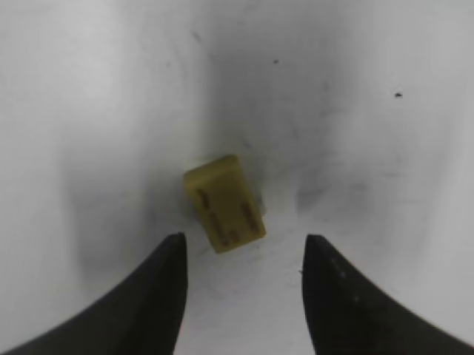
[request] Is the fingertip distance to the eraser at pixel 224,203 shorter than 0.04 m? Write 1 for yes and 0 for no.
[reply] 1
